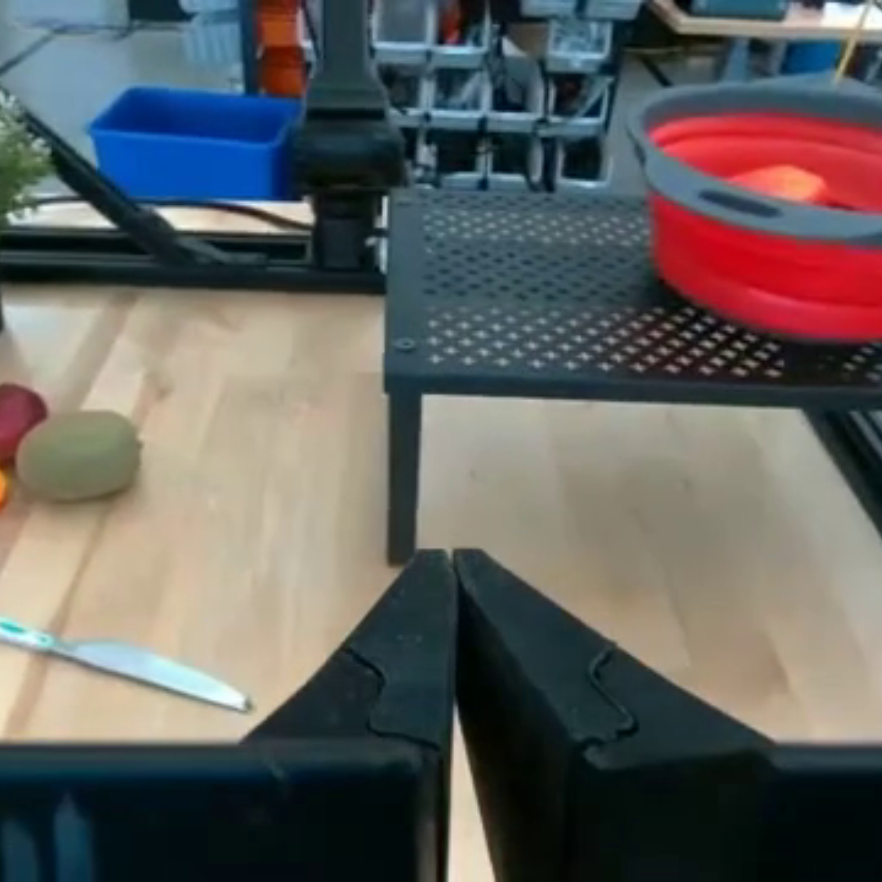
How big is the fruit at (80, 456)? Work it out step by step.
True span: about 6.9 cm
Opposite edges: (18, 456), (138, 456)
Span in the image = 138 - 18 = 120 px
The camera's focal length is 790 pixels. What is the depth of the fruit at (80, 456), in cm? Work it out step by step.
Depth = focal length * true span / span in the image = 790 * 6.9 / 120 = 45.4 cm
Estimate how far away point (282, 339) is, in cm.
63.9
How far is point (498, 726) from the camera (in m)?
0.078
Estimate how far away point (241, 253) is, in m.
0.722
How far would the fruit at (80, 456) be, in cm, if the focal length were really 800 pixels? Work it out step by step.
Depth = focal length * true span / span in the image = 800 * 6.9 / 120 = 46.0 cm
